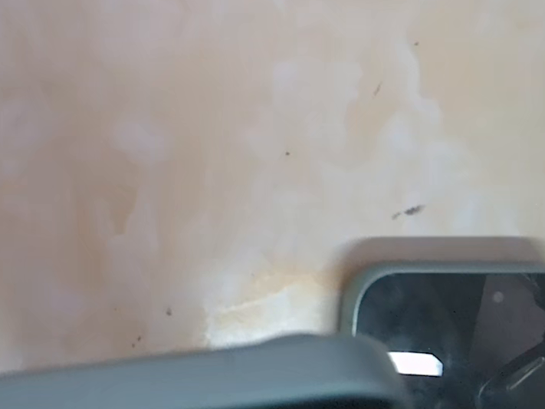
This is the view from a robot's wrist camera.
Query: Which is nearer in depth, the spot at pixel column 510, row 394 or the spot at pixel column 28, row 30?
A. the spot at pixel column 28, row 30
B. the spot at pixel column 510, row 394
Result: A
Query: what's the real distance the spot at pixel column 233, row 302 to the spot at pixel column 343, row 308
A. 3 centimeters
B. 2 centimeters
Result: A
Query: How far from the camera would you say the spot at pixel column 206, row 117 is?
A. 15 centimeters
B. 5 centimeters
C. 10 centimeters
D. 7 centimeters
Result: A
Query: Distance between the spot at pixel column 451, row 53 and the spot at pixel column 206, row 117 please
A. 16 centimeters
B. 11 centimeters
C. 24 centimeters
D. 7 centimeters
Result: D
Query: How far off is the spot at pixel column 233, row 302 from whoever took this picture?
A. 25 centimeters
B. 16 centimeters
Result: B
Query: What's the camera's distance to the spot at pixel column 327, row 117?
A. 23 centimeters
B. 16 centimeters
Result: B
